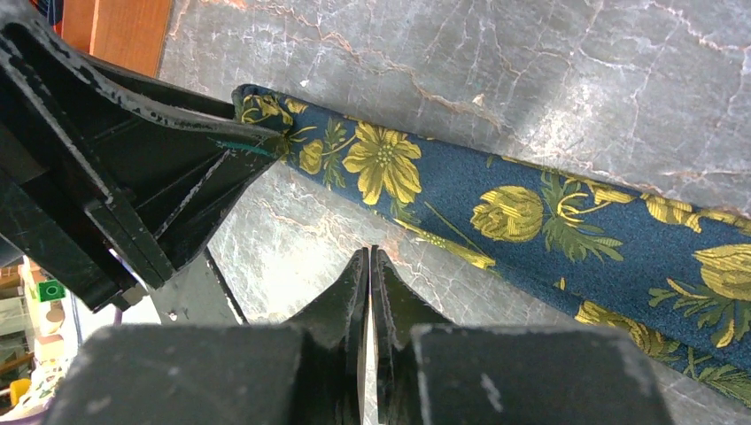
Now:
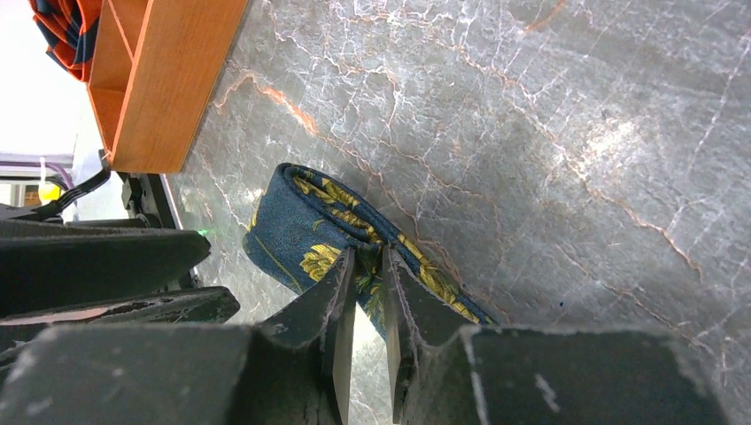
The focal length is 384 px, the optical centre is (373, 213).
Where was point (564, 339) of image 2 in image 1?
on the gripper
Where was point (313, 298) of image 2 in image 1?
on the gripper
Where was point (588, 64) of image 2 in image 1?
out of view
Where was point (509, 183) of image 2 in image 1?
out of view
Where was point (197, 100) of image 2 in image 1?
[155, 33]
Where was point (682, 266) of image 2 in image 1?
out of view
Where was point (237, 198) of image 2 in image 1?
hidden
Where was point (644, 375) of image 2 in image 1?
on the gripper
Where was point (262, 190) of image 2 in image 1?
[214, 78]
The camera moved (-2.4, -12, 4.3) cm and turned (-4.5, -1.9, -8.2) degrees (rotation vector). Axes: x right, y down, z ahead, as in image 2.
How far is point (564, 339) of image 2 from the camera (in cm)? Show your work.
Same point in image 1: it moves with the camera, so can't triangulate
Depth ≈ 3.4 cm
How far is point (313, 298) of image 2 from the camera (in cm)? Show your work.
Same point in image 1: it moves with the camera, so can't triangulate
Depth ≈ 9.5 cm
